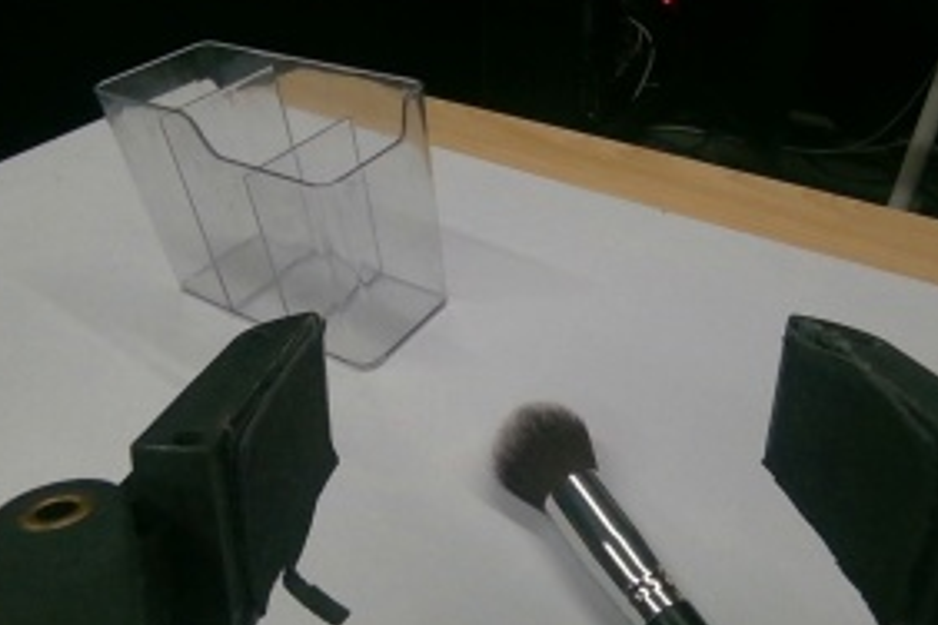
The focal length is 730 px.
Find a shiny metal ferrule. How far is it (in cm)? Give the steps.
Position in the image: (610, 546)
Opposite edges: (564, 484), (656, 610)
Size in pixels = √((656 - 564)² + (610 - 484)²) = 156 px
Actual size ≈ 4.6 cm
Distance from the camera = focal length · actual size / size in pixels = 730 · 4.6 / 156 = 21.5 cm
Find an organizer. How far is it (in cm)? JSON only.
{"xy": [320, 141], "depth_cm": 29.2}
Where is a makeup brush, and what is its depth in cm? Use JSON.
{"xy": [547, 470], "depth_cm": 22.8}
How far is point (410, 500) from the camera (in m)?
0.249
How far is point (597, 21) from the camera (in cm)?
154.8
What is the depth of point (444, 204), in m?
0.396
